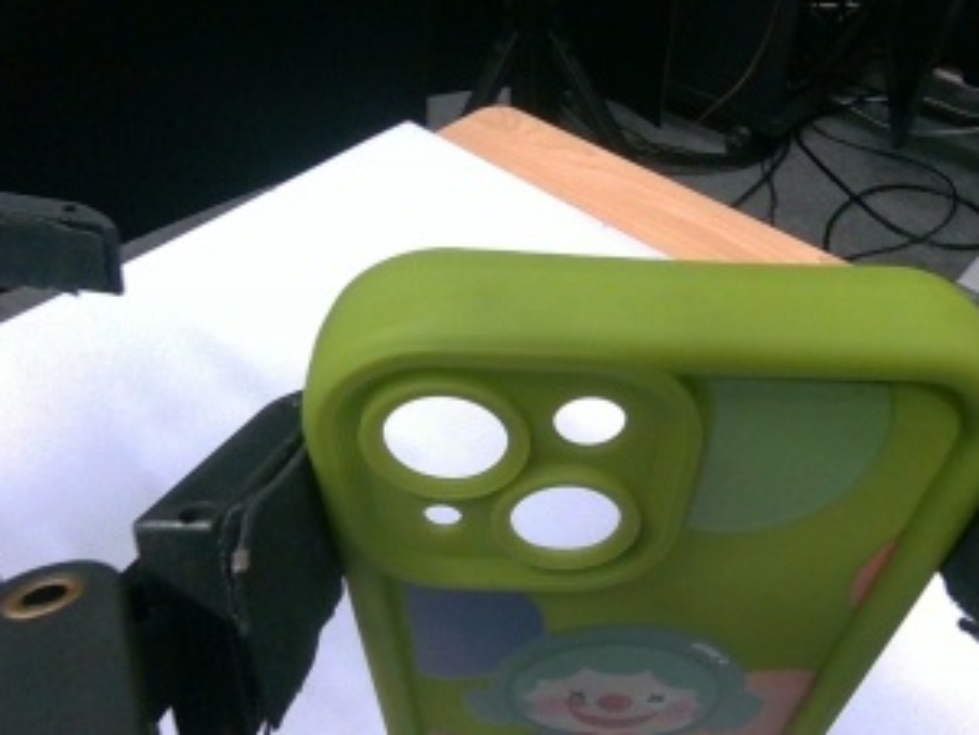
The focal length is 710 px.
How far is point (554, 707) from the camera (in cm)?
10.7
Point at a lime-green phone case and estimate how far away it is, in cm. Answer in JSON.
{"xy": [658, 456], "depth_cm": 7.4}
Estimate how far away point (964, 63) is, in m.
1.892
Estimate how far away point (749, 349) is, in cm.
6.6
